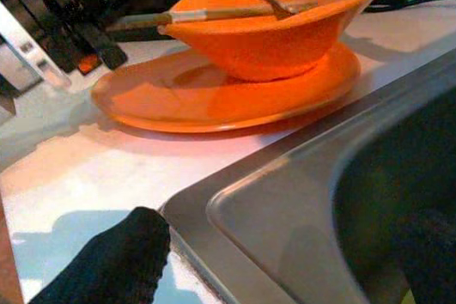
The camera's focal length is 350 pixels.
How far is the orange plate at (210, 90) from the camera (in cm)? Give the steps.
True size ~ 21.3 cm
Edges: (92, 96), (352, 84)
Apparent size = sqrt((352 - 92)**2 + (96 - 84)**2) = 260 px
Distance from the camera = focal length * true size / apparent size = 350 * 21.3 / 260 = 28.7 cm
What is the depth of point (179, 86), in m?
0.309
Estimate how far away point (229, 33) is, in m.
0.221
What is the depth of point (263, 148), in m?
0.219
